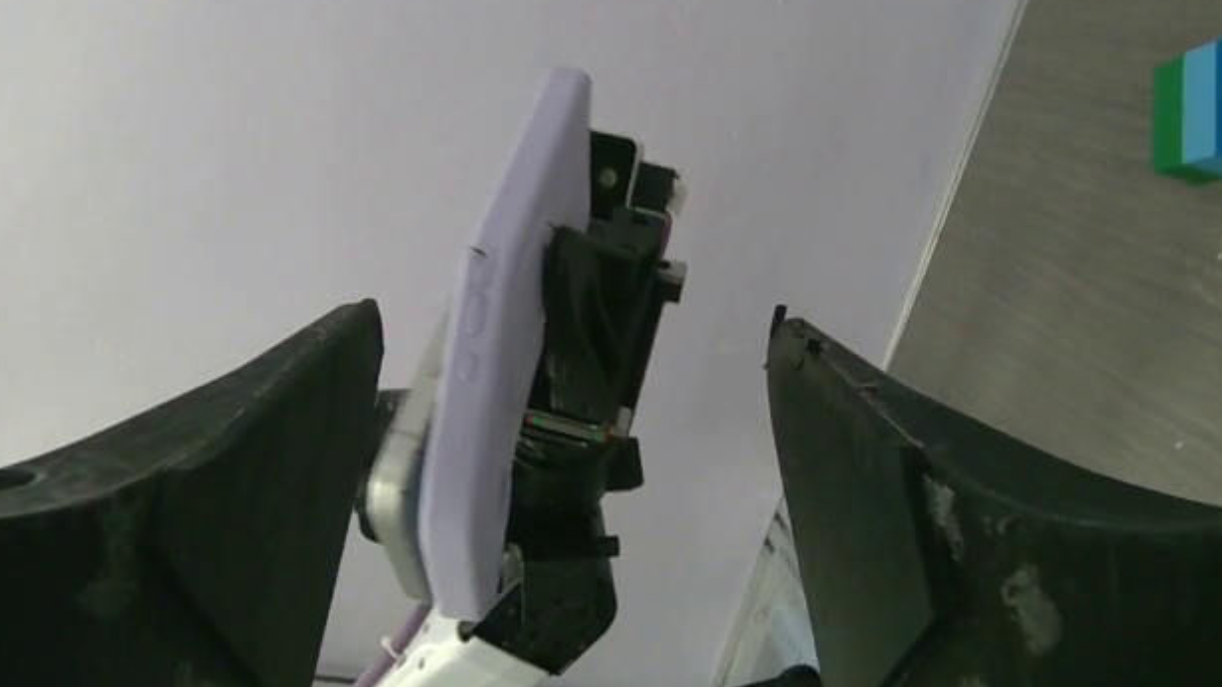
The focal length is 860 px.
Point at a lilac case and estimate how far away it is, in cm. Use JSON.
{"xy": [496, 327], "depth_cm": 20.0}
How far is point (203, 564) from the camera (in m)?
0.080
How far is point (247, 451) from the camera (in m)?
0.089
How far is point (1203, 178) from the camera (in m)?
0.462
